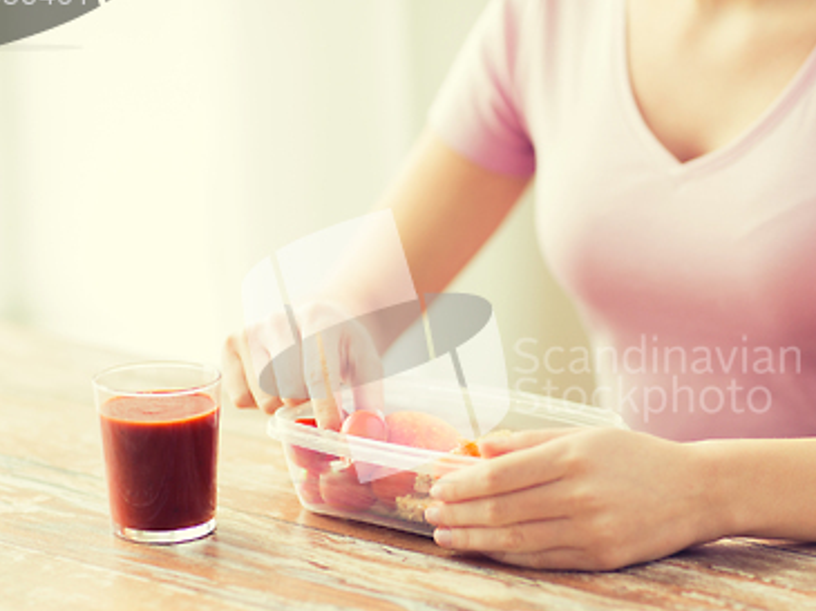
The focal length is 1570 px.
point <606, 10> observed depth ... 47.1 inches.
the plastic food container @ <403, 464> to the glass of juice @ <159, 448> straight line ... 5.2 inches.
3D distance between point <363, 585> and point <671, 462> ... 7.0 inches.
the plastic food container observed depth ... 33.7 inches.
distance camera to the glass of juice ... 33.8 inches.
